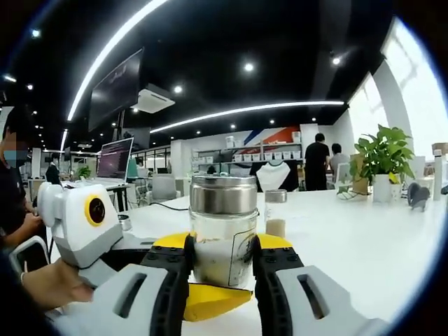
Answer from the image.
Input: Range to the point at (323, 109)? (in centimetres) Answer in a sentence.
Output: The z-distance from the camera to the point at (323, 109) is 366.9 cm.
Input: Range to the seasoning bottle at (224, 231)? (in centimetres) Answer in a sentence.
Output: The z-distance from the camera to the seasoning bottle at (224, 231) is 8.3 cm.
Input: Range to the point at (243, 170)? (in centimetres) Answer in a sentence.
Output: The z-distance from the camera to the point at (243, 170) is 513.7 cm.
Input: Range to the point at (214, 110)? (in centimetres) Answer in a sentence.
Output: The z-distance from the camera to the point at (214, 110) is 438.9 cm.
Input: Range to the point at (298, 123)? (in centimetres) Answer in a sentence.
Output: The z-distance from the camera to the point at (298, 123) is 475.6 cm.
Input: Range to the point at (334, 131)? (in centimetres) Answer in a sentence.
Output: The z-distance from the camera to the point at (334, 131) is 392.5 cm.
